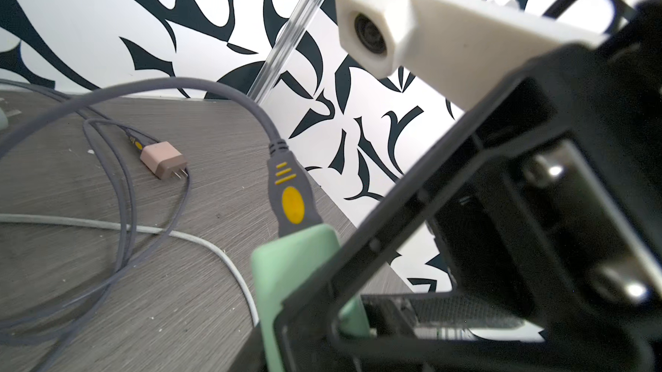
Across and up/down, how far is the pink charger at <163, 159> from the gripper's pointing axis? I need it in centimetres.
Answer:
Left by 23.6 cm; down by 5.8 cm
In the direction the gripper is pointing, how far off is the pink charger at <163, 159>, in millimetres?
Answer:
268 mm
